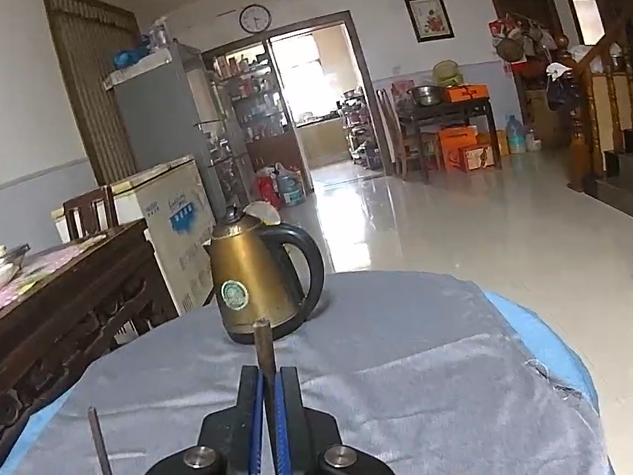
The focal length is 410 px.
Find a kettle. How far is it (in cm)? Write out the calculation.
Pixel: (254, 274)
Edges: (259, 219), (279, 338)
Size in the image = √((279 - 259)² + (338 - 219)²) = 121 px
Actual size ≈ 20.7 cm
Distance = focal length · actual size / size in the image = 410 · 20.7 / 121 = 70.1 cm
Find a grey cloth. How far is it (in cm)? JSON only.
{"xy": [426, 381], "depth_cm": 48.3}
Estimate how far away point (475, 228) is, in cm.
241.5
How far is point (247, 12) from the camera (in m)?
4.08
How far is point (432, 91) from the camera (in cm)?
350.9
